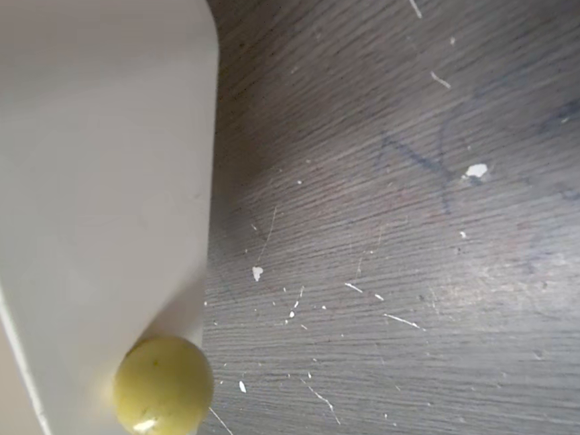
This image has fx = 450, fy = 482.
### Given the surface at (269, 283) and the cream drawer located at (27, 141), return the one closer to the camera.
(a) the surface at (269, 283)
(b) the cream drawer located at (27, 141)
b

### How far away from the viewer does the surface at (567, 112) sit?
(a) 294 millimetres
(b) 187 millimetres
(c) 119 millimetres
c

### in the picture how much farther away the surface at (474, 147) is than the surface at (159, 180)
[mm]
28 millimetres

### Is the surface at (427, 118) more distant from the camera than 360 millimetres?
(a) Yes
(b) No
b

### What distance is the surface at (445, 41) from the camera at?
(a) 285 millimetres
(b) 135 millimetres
b

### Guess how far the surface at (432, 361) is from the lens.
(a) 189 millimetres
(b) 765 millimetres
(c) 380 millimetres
a

